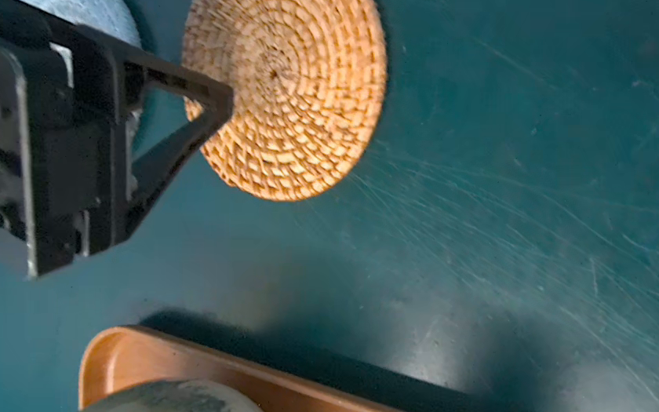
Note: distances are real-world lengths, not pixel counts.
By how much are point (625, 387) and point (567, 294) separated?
0.037 m

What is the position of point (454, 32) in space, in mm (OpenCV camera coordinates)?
(49, -62, 199)

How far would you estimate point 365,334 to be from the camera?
231 millimetres

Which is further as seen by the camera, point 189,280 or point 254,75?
point 189,280

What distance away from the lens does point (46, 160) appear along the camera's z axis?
6.35 inches

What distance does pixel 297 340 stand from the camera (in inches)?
9.88

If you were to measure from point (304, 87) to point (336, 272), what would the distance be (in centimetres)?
7.6

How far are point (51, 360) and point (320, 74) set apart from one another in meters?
0.239

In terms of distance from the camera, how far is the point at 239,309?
0.268 meters

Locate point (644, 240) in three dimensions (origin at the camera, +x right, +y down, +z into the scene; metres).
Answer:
(0.110, 0.011, 0.167)

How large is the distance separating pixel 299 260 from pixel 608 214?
5.30 inches

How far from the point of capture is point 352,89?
22.2cm

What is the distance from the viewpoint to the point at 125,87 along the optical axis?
0.177 m

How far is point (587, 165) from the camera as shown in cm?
17.6

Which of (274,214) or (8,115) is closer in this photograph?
(8,115)

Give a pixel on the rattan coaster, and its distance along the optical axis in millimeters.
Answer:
(283,63), 239 millimeters

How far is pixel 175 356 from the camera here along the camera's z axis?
0.289 m

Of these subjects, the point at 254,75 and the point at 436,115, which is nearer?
the point at 436,115
